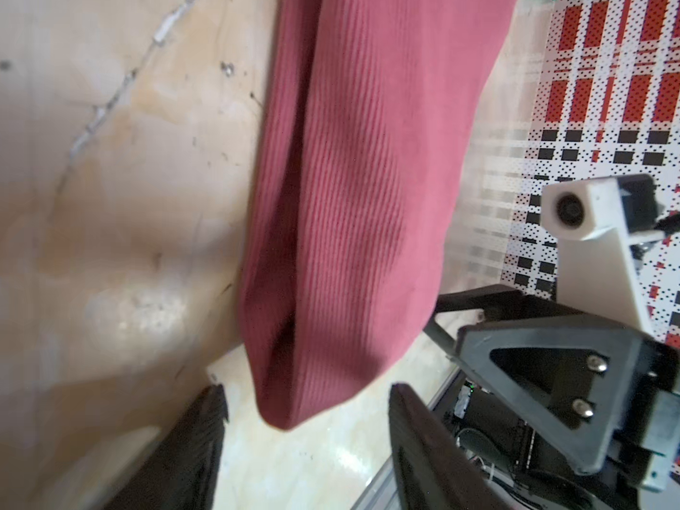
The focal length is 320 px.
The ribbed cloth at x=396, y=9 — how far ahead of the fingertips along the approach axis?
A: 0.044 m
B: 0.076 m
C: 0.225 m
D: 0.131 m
A
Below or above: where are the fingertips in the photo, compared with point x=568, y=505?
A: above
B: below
A
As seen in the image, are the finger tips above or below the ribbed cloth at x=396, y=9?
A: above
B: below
B
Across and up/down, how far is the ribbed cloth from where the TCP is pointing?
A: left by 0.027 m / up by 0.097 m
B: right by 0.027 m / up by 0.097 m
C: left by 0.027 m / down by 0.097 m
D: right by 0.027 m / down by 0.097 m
B
